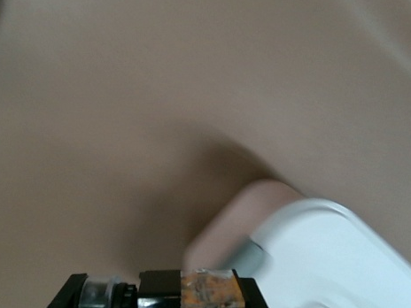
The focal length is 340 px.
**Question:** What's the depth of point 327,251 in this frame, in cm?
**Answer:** 35.9 cm

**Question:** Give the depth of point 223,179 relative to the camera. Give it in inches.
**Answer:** 18.9 in

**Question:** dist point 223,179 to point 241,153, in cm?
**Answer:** 4.3 cm

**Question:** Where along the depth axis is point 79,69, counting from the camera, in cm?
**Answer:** 40.8 cm

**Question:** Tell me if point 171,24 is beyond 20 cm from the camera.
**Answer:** yes

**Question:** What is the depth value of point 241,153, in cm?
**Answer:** 47.6 cm

